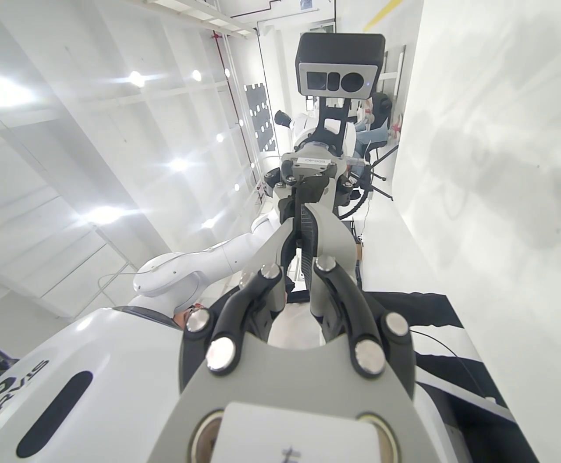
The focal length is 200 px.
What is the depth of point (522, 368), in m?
0.154
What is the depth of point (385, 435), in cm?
4.7
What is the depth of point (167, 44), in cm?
407.7
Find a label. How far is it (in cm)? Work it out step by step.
Pixel: (254, 433)
Endpoints: (218, 432), (376, 432)
Size in pixels = 376 − 218 = 158 px
Physical size ≈ 3.7 cm
Distance from the camera = focal length × physical size ÷ size in pixels = 200 × 3.7 ÷ 158 = 4.7 cm
